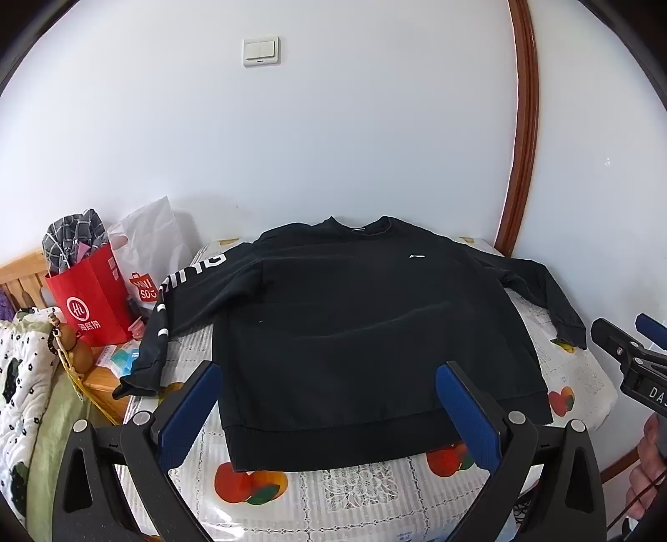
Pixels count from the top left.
The counter @ (x=367, y=496) has a depth from the camera of 215 millimetres.
From the lens, the surface at (x=326, y=168) is about 639 millimetres away.
The surface at (x=224, y=377) lies at roughly 316 millimetres from the camera.
The surface at (x=225, y=205) has a depth from the camera of 659 millimetres.
The distance from the camera to the surface at (x=182, y=119) is 495 millimetres.
